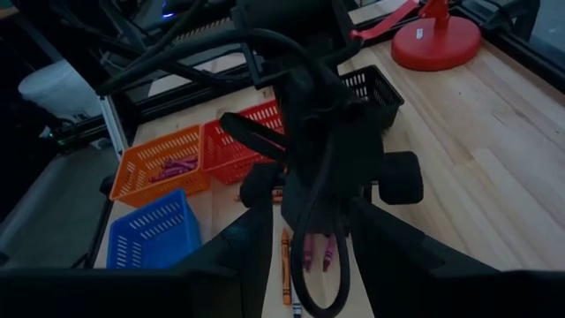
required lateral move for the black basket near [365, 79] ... right
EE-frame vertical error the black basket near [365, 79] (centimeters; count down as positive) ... -1.2
